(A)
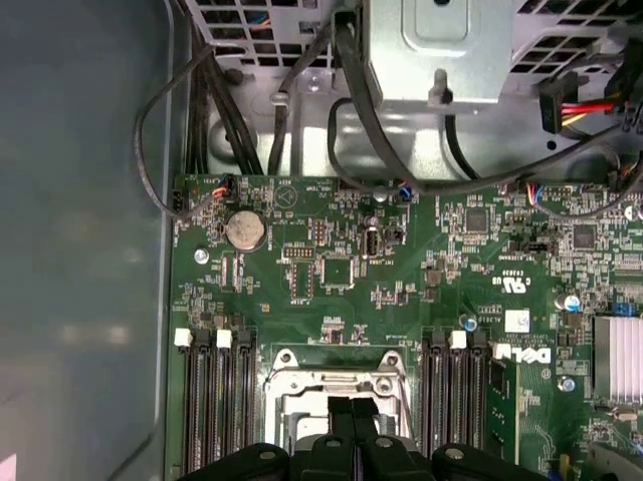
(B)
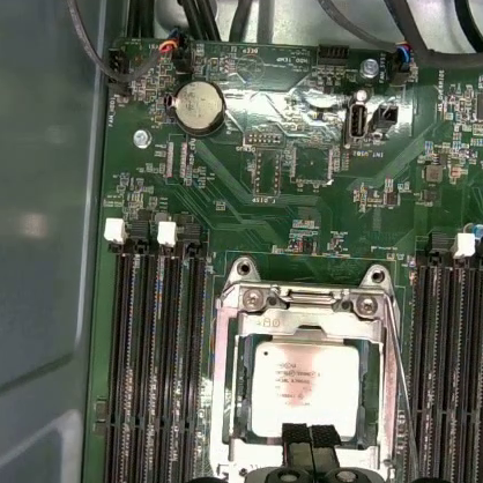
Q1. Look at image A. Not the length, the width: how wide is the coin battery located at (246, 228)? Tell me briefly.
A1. Somewhere near 22 mm.

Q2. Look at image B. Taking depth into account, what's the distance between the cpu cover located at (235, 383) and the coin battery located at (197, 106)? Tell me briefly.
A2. Approximately 115 mm.

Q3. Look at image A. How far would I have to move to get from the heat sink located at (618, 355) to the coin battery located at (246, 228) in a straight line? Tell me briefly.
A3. About 198 mm, straight-line.

